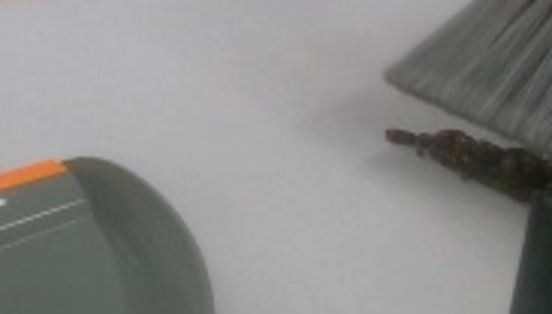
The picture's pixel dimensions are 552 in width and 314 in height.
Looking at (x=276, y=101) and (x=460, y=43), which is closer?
(x=460, y=43)

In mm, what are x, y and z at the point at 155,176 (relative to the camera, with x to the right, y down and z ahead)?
(-51, 8, 273)

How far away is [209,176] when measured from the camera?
0.923 feet

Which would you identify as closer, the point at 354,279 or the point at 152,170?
the point at 354,279

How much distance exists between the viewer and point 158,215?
0.740 feet

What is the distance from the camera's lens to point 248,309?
0.222 m

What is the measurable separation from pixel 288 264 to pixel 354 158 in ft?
0.290

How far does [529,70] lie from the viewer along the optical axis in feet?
0.946

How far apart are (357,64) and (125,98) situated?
0.154 m

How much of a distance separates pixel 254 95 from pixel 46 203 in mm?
147

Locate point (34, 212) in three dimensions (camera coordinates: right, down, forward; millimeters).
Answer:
(-89, 21, 232)

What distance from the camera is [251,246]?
24.9 cm

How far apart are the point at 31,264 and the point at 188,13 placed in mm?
255

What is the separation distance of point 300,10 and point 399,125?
0.502ft

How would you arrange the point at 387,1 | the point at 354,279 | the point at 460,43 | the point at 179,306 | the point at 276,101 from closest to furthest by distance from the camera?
the point at 179,306 < the point at 354,279 < the point at 460,43 < the point at 276,101 < the point at 387,1

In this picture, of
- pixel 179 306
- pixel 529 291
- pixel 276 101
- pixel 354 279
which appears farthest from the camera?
pixel 276 101

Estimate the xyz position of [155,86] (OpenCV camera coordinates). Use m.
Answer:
(-0.064, -0.037, 0.340)

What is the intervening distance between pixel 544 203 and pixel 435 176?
23.4 cm

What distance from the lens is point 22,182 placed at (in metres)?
0.243

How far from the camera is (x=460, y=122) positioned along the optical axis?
371 mm

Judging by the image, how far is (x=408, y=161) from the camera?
1.071 ft

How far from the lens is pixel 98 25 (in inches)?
15.29
